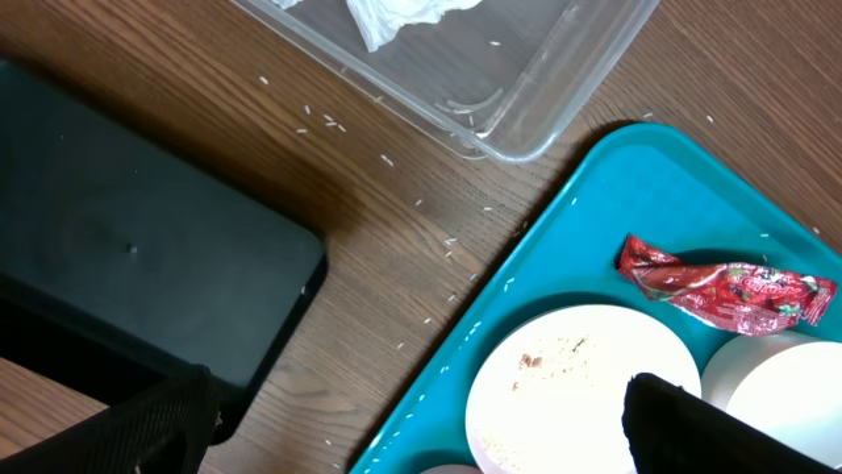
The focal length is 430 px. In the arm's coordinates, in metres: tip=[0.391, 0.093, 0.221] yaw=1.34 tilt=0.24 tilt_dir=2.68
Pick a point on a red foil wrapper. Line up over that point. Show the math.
Red foil wrapper: at (746, 298)
Spot straight below the gripper: (405, 215)
Gap right in the picture ≈ 0.242 m
Gap up in the picture ≈ -0.052 m
Picture right, in the arm's axes = (cos(yaw), sin(yaw)) = (cos(1.34), sin(1.34)) = (0.229, 0.973)
Picture up, in the arm's axes = (-sin(yaw), cos(yaw)) = (-0.973, 0.229)
Move = gap right × picture right + gap up × picture up = 0.242 × (0.229, 0.973) + (-0.052) × (-0.973, 0.229) = (0.106, 0.224) m
Goal = tip + move = (0.391, 0.093) + (0.106, 0.224) = (0.497, 0.317) m
Distance to move = √(0.106² + 0.224²) = 0.248 m
Lined up before moving (within 0.02 m)? 0.248 ≥ 0.02, so no
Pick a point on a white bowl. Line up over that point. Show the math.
White bowl: at (545, 421)
Spot straight below the gripper: (405, 215)
Gap right in the picture ≈ 0.115 m
Gap up in the picture ≈ -0.171 m
Picture right, in the arm's axes = (cos(yaw), sin(yaw)) = (cos(1.34), sin(1.34)) = (0.229, 0.973)
Picture up, in the arm's axes = (-sin(yaw), cos(yaw)) = (-0.973, 0.229)
Move = gap right × picture right + gap up × picture up = 0.115 × (0.229, 0.973) + (-0.171) × (-0.973, 0.229) = (0.193, 0.073) m
Goal = tip + move = (0.391, 0.093) + (0.193, 0.073) = (0.584, 0.166) m
Distance to move = √(0.193² + 0.073²) = 0.206 m
Lined up before moving (within 0.02 m)? 0.206 ≥ 0.02, so no
